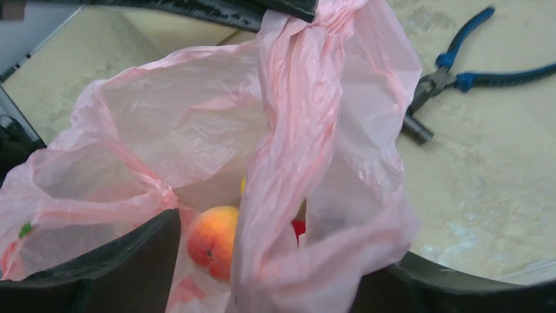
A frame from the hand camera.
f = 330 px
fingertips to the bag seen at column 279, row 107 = 0.080 m.
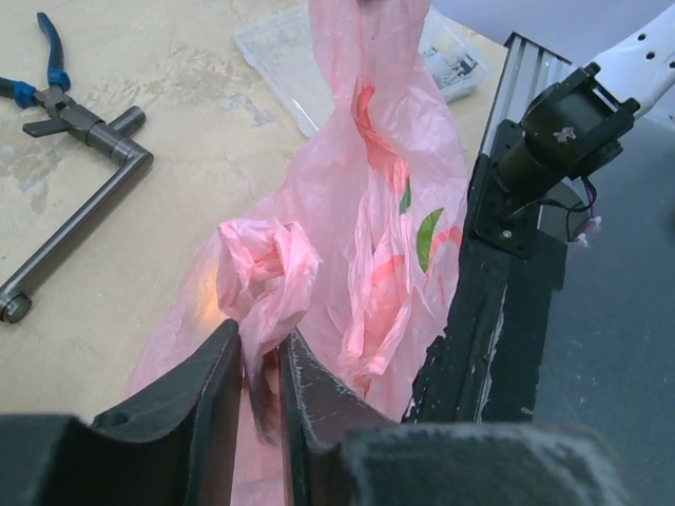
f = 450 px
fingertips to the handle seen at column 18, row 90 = 0.416 m.
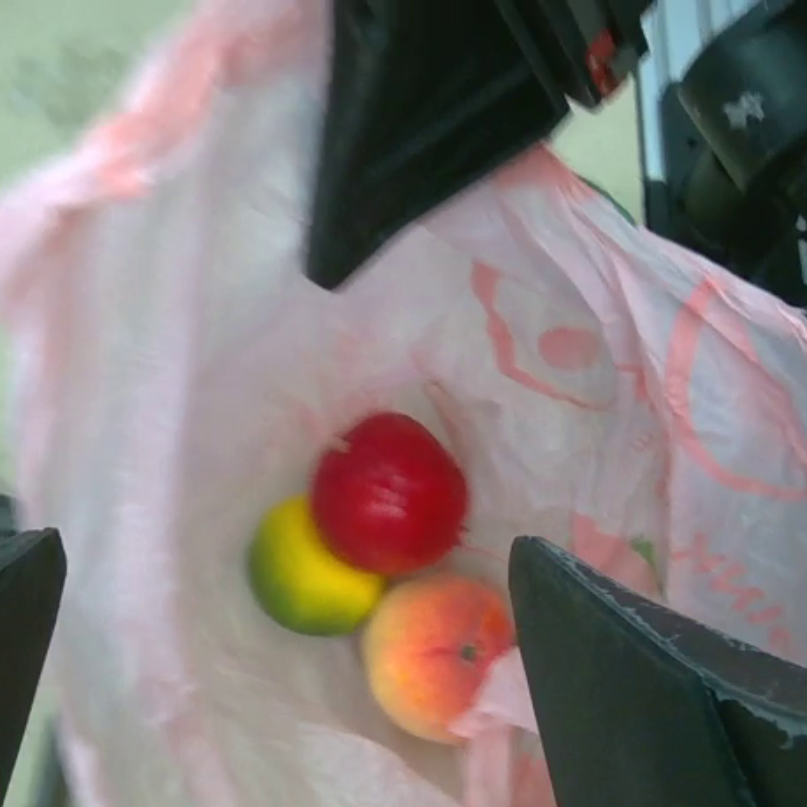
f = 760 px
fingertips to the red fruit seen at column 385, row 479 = 0.175 m.
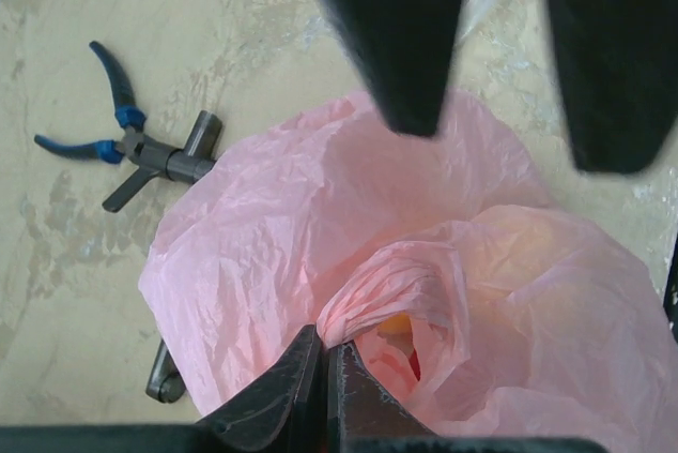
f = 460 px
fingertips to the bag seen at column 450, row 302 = 0.041 m.
